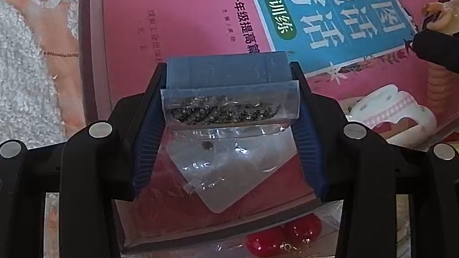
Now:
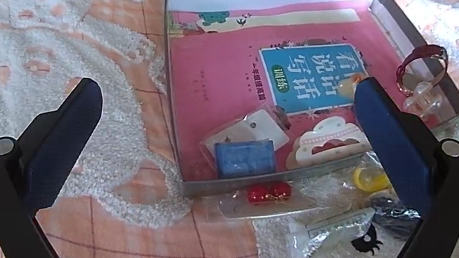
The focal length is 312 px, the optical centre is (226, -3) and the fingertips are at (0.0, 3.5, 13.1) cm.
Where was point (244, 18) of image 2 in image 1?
out of view
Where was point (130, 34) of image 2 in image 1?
out of view
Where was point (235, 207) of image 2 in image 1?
out of view
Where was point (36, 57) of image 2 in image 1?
out of view
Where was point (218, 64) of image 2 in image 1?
out of view
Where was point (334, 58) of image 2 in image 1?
out of view
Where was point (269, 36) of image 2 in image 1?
out of view
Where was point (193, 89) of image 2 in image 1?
[137, 44]
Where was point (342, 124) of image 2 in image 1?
[393, 96]
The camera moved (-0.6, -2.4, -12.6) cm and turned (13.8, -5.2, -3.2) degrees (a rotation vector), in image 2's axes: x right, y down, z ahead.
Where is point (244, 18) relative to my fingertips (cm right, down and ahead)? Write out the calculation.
Same point in image 1: out of view, so can't triangulate
Depth by eye ≈ 38.0 cm
Right of the camera = (x - centre x) × depth / focal length = (244 - 226) × 38.0 / 312 = 2.2 cm
Down from the camera = (y - centre y) × depth / focal length = (18 - (-3)) × 38.0 / 312 = 2.6 cm
From the fingertips = (right, down, depth) - fingertips = (2.2, 2.6, 38.0) - (0.0, 3.5, 13.1) = (2.2, -0.9, 24.9) cm
If I closed now, would that point be between the fingertips? no
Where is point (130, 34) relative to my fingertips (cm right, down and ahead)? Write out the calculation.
Same point in image 1: out of view, so can't triangulate
Depth by eye ≈ 33.7 cm
Right of the camera ≈ -10.7 cm
Down from the camera ≈ 4.1 cm
From the fingertips = (right, down, depth) - fingertips = (-10.7, 4.1, 33.7) - (0.0, 3.5, 13.1) = (-10.7, 0.6, 20.6) cm
If I closed now, would that point be between the fingertips? no
